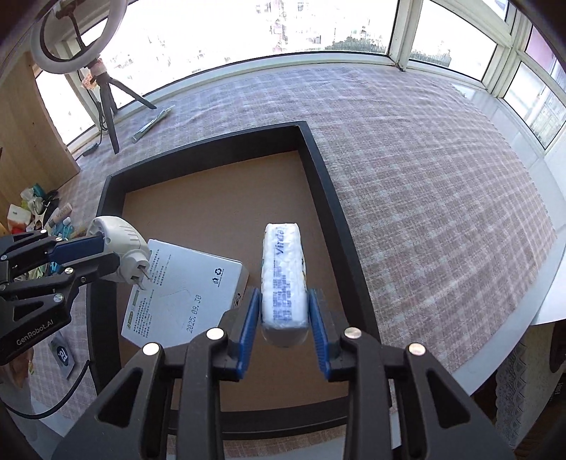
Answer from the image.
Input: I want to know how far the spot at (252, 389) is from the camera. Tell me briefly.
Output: That's 7.4 inches.
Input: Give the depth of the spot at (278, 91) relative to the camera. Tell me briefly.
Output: Somewhere near 15.2 inches.
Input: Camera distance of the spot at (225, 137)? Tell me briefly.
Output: Depth: 10.5 inches.
